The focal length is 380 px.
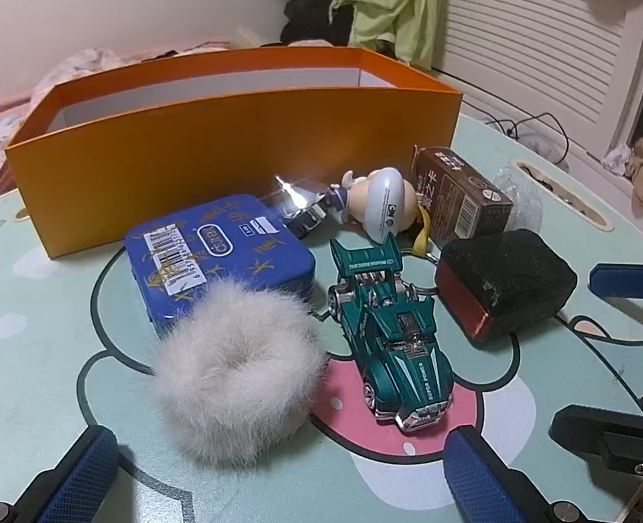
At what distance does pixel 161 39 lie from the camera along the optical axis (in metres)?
1.113

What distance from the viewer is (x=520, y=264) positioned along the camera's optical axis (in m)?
0.139

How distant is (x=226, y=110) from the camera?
0.150 m

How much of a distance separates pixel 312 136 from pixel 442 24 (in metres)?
1.039

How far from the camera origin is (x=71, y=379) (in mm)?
113

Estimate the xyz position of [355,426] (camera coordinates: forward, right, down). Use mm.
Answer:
(112, 11, 51)

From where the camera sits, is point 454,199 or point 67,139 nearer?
point 67,139

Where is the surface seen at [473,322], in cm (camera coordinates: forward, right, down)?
(13.6, 5.8, 2.1)

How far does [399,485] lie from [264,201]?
13.2 cm

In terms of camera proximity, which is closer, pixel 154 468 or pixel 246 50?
pixel 154 468

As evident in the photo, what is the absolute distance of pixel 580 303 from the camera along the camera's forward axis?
16.9 centimetres

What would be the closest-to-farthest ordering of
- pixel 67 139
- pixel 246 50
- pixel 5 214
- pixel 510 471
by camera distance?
pixel 510 471 < pixel 67 139 < pixel 5 214 < pixel 246 50

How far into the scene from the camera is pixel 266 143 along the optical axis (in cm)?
16.8

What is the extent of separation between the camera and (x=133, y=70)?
218 mm

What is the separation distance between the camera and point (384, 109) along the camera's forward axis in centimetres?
18.5

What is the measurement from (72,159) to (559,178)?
0.356m

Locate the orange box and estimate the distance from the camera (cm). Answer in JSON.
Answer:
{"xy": [233, 151], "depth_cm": 16.4}

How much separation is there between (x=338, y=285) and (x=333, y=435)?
5.4 cm

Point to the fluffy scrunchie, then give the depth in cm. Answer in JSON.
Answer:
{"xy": [236, 372], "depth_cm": 9.6}
